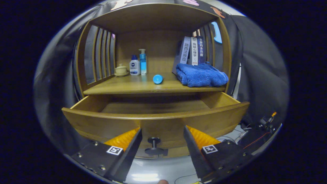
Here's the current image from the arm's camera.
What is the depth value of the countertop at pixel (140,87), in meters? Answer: Somewhere near 0.261m.
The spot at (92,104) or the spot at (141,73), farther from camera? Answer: I think the spot at (141,73).
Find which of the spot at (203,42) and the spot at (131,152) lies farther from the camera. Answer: Probably the spot at (203,42).
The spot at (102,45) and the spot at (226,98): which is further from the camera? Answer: The spot at (102,45) sits farther back.
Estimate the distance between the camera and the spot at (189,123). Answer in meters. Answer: Maybe 0.144m.
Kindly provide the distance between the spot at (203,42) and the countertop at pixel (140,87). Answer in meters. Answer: It comes to 0.419m.
